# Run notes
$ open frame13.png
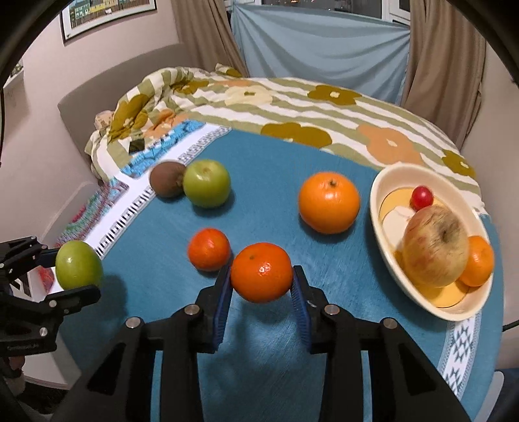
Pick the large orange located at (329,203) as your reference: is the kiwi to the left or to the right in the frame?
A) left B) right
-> A) left
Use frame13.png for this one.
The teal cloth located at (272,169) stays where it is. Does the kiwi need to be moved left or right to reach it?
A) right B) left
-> A) right
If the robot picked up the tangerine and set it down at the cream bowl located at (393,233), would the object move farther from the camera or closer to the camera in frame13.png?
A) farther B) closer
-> A) farther
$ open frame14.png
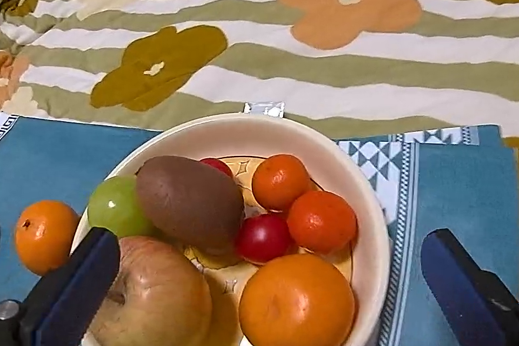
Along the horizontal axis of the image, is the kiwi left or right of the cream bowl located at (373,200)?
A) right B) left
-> B) left
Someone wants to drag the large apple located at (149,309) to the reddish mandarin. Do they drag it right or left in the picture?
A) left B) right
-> B) right
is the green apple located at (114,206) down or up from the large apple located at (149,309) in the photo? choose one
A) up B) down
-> A) up
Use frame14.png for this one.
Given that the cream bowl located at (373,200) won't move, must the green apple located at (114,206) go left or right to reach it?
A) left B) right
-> B) right
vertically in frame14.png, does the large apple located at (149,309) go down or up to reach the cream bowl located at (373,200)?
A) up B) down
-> A) up
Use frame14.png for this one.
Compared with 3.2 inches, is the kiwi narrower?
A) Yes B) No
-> A) Yes
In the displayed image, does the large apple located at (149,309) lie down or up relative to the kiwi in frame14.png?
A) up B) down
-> B) down
